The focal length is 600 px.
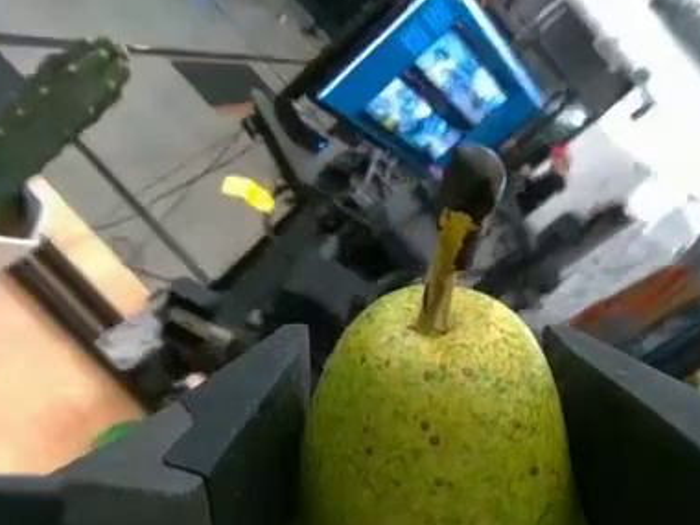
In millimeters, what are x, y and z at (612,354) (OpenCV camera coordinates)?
(39, 14, 88)

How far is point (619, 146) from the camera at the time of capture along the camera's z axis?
4487 mm

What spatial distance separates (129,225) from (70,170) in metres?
0.309

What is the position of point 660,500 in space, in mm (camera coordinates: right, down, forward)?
(36, 28, 68)

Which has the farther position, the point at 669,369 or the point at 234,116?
the point at 234,116

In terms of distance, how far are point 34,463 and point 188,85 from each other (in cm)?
356.0

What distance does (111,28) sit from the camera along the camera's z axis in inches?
137.80

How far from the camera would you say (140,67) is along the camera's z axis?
3475 mm

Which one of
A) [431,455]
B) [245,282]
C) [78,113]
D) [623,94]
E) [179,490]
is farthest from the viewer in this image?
[623,94]

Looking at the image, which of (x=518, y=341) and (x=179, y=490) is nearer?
(x=179, y=490)

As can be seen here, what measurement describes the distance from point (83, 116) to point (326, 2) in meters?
5.750

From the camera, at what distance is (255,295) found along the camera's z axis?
29.36 inches

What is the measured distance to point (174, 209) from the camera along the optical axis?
9.104ft

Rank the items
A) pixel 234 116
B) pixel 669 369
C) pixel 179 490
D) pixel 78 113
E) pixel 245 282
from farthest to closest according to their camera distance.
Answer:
pixel 234 116 > pixel 245 282 > pixel 669 369 > pixel 78 113 > pixel 179 490

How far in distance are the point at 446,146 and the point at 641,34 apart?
3324mm

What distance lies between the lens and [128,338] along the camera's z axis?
784mm

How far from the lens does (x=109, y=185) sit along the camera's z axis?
2527 millimetres

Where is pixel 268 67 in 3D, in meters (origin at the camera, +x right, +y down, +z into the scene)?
(-0.712, -1.703, 5.178)

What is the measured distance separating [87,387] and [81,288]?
14.6 cm

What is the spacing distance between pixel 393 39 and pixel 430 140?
387mm

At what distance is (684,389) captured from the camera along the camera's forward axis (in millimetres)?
75

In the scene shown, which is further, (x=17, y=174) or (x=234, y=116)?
(x=234, y=116)

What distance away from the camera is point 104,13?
3564 mm
